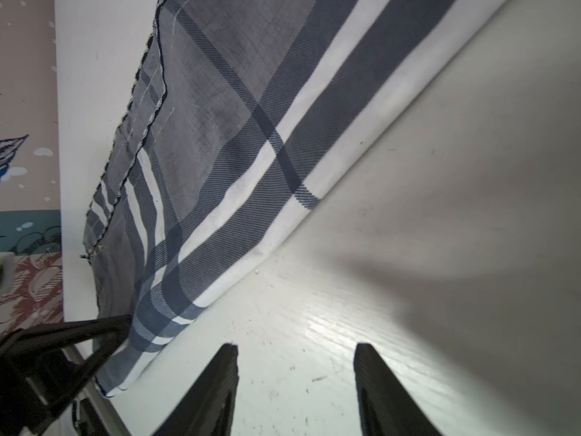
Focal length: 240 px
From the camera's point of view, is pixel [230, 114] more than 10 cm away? Yes
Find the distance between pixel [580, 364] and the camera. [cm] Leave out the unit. 7.6
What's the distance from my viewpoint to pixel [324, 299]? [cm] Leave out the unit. 12.7
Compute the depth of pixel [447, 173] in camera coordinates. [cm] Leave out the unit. 9.4
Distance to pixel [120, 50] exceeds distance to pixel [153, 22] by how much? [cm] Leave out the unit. 5.0
